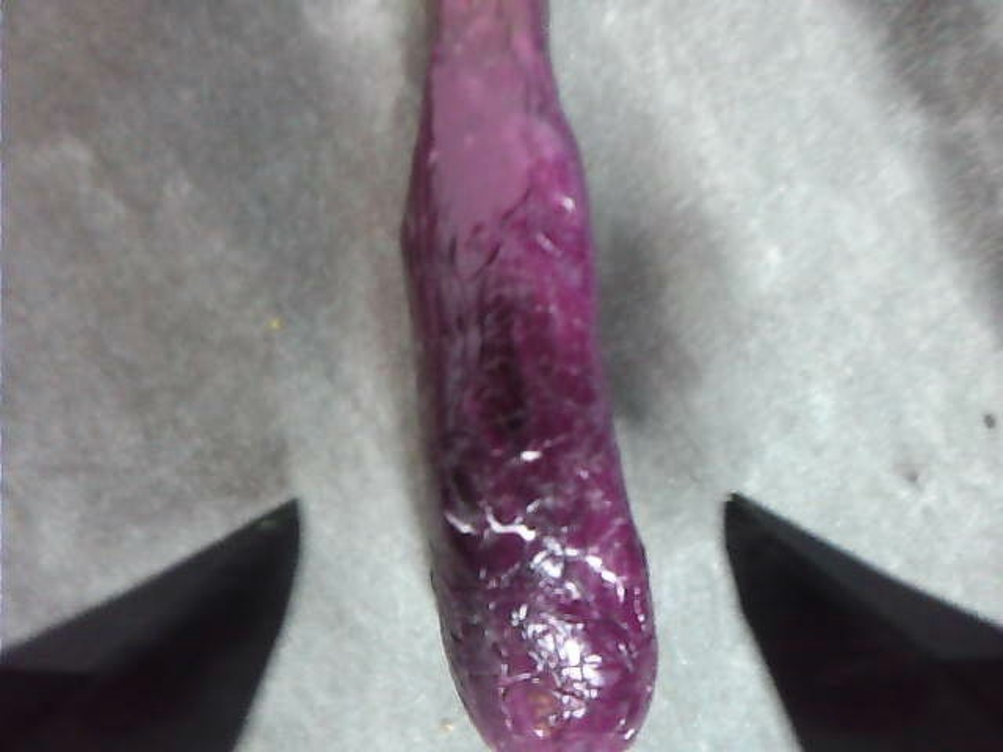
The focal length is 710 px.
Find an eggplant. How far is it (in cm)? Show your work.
Location: (538, 555)
Endpoints: (418, 390), (600, 365)
Span in the image = √((600 - 418)² + (390 - 365)²) = 184 px
Real span ≈ 3.3 cm
Distance = focal length × real span / span in the image = 710 × 3.3 / 184 = 12.7 cm
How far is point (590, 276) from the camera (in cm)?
12.8
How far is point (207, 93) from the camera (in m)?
0.140
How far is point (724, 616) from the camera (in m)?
0.165
